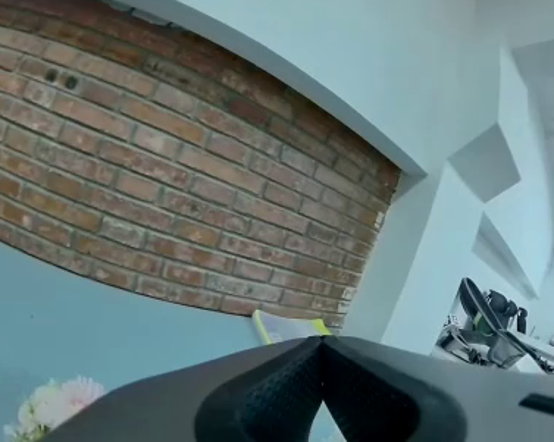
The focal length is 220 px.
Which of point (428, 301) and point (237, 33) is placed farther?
point (428, 301)

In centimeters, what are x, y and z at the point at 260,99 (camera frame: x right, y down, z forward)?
(-5.2, -33.6, 57.8)

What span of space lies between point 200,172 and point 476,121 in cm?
87.0

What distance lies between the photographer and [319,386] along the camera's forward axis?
9.5 centimetres

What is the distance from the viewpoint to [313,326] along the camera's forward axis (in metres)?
0.696

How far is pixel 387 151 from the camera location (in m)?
0.658

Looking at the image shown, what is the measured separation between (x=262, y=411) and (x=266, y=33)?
608 millimetres

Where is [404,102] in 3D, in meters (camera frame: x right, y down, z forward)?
(0.387, -0.383, 0.577)

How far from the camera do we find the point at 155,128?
510 mm

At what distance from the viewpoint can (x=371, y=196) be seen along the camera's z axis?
2.467 ft

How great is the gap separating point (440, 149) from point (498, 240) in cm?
101.3

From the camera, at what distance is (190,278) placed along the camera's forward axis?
1.940ft

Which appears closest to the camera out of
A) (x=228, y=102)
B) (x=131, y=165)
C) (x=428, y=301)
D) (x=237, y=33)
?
(x=237, y=33)

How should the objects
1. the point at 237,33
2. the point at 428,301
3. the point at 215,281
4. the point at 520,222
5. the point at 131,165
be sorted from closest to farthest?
the point at 237,33, the point at 131,165, the point at 215,281, the point at 428,301, the point at 520,222

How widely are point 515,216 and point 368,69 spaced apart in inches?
60.76

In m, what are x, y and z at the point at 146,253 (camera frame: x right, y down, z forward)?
(-0.338, 0.080, 0.545)

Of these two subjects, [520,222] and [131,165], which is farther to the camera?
[520,222]

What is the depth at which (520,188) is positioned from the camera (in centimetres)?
103.4

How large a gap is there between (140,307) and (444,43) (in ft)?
4.507

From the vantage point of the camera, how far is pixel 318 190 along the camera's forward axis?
680 millimetres

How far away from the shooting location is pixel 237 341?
51.3 cm

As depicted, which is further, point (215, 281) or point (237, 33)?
point (215, 281)

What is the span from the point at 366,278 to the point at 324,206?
0.332 metres
